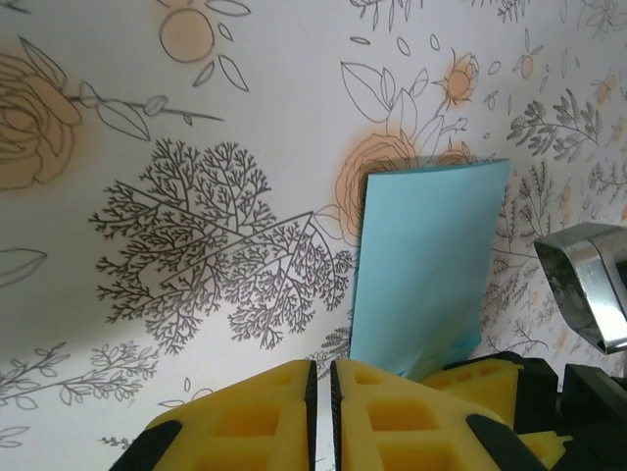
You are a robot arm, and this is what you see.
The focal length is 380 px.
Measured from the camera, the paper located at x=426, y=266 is 168 mm away.
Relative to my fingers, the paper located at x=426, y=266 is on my right.
